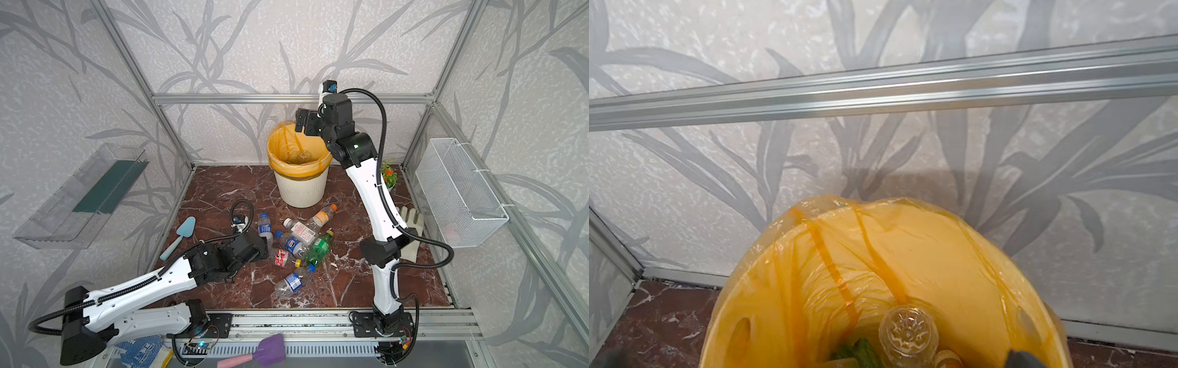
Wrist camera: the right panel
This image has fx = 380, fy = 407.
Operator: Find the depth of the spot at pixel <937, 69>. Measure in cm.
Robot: Approximately 35.4 centimeters.
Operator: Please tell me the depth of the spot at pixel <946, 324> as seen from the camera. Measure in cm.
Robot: Approximately 45.3 centimeters.
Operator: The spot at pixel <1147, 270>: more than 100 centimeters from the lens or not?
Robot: No.
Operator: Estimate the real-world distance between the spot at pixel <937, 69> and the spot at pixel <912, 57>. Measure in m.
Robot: Approximately 0.028 meters.
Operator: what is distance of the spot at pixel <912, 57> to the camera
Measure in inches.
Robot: Approximately 14.4 inches.
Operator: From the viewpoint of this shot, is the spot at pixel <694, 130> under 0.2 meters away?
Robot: No.
